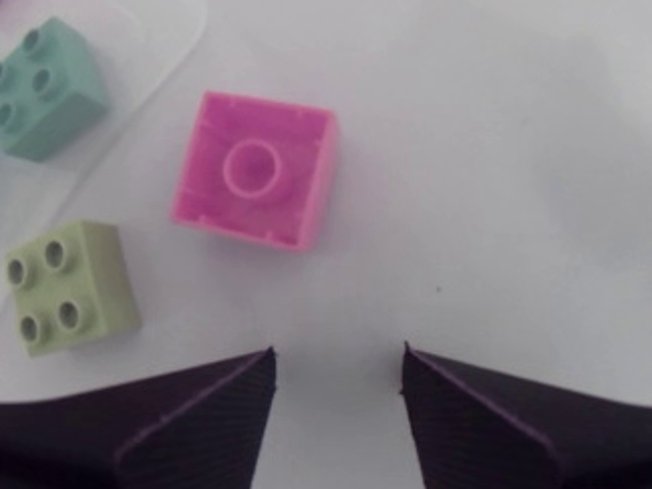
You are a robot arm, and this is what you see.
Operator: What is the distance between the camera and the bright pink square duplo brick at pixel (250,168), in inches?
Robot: It's roughly 4.0 inches from the lens.
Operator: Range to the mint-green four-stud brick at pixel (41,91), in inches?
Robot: That's 4.1 inches.
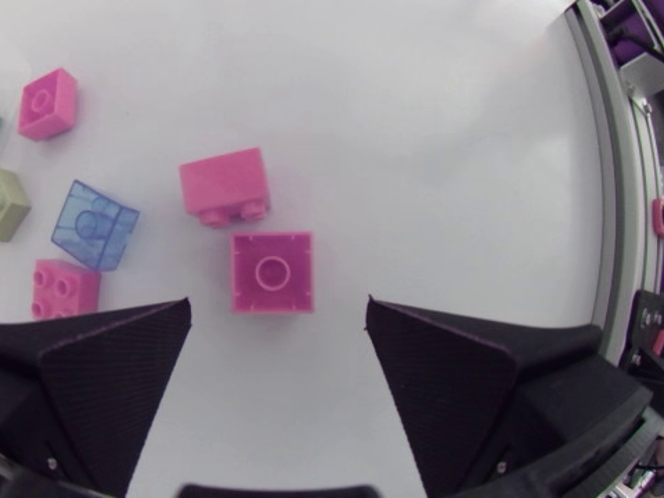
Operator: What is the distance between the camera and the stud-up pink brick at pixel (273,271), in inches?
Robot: It's roughly 4.8 inches from the lens.
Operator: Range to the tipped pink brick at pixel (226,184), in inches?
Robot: That's 4.2 inches.
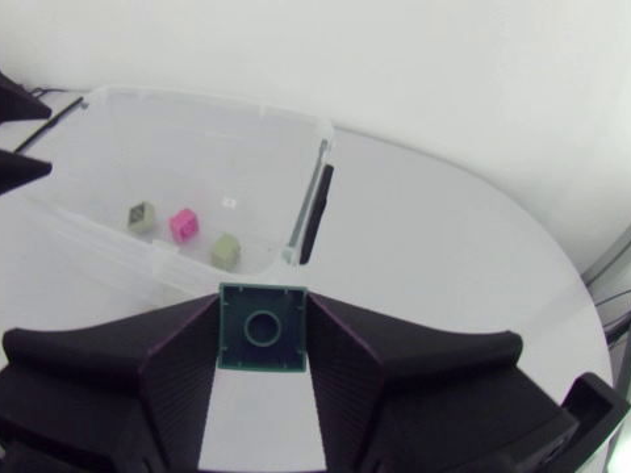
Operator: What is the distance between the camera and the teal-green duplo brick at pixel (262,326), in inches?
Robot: It's roughly 3.8 inches from the lens.
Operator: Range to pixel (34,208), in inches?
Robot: That's 5.8 inches.
